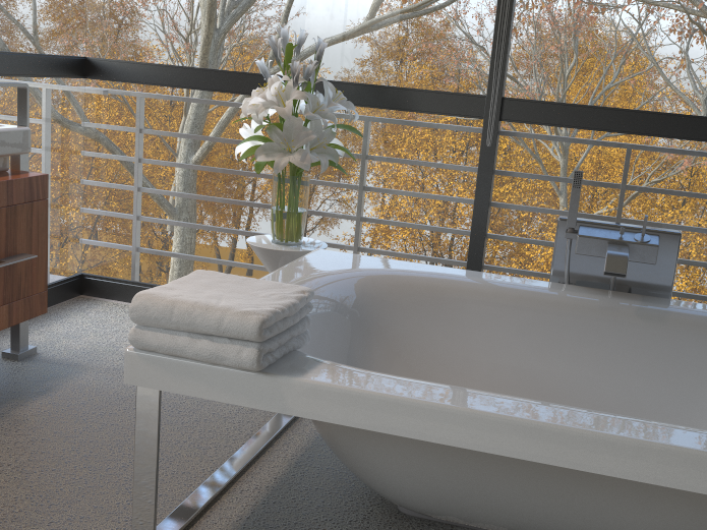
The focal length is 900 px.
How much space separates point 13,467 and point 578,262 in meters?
1.86

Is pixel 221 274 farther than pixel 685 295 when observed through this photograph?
No

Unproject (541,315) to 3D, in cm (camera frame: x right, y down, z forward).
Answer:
(60, 16, 285)

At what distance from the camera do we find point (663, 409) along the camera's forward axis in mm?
2707

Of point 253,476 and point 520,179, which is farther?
point 520,179

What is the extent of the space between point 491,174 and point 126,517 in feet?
6.52

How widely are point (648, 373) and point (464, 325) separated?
0.59 m

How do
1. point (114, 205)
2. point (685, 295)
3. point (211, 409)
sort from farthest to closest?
1. point (114, 205)
2. point (685, 295)
3. point (211, 409)

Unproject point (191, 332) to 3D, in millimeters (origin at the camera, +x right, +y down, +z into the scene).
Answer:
(-346, 144, 1935)

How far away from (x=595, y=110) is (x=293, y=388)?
81.1 inches

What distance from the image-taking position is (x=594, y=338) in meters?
2.80

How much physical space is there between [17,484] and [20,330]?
1.04m

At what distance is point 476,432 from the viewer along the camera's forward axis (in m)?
1.79

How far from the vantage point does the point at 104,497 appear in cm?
235

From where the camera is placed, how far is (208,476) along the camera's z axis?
2.51m

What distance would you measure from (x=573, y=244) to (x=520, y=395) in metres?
0.56

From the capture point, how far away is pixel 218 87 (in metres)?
3.85

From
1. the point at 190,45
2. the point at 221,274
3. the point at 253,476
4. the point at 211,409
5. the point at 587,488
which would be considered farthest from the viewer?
the point at 190,45

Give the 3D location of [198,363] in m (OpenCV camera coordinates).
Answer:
(-0.33, 0.21, 1.93)

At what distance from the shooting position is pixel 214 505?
2.36m

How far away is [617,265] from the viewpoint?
2.74m

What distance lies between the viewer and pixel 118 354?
345 centimetres

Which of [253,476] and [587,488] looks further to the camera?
[253,476]
